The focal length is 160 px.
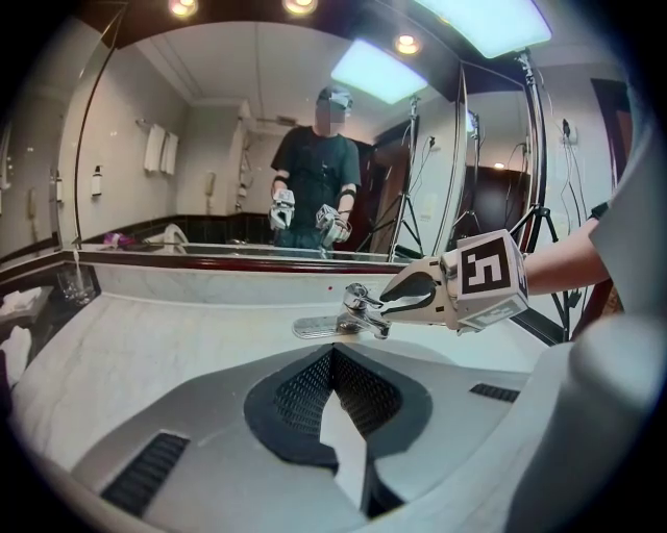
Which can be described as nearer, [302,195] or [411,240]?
[302,195]

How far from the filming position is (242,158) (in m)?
1.664

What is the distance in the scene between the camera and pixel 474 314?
11.7cm

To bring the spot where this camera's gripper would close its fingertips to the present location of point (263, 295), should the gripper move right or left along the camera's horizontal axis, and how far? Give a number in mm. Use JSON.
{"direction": "left", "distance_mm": 182}

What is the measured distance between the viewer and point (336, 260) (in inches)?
16.69

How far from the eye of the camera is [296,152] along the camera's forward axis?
76.4 centimetres

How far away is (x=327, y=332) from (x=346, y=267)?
0.586 ft

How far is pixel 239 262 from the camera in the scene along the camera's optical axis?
0.335 metres

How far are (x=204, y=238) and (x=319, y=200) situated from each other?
55.93 inches

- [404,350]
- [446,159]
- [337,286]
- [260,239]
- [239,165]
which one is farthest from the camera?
[260,239]

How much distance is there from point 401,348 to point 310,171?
93.2 cm

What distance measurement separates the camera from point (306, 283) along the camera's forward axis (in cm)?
40.7

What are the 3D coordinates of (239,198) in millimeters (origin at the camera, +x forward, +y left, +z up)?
(1860, 1246, 898)

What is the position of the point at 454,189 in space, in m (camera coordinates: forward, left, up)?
(0.737, -0.732, 0.442)

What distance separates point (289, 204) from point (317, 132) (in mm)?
519

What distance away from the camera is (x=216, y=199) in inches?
53.10

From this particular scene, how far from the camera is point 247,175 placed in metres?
1.793

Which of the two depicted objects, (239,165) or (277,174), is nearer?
(277,174)

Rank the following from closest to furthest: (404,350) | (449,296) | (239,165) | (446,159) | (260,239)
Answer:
(449,296), (404,350), (446,159), (239,165), (260,239)

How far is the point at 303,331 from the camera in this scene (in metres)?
0.333

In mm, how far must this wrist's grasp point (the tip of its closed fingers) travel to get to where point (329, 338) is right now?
247

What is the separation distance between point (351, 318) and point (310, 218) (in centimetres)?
74.1

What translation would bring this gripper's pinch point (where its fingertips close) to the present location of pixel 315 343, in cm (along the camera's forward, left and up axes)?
(20.1, 4.2, -11.4)

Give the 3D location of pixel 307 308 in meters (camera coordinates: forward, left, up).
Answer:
(0.418, 0.064, -0.122)

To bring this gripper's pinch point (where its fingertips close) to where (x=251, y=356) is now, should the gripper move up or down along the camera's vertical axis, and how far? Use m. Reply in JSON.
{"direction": "down", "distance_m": 0.118}

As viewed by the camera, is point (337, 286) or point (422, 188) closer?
point (337, 286)

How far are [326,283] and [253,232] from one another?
6.913 ft
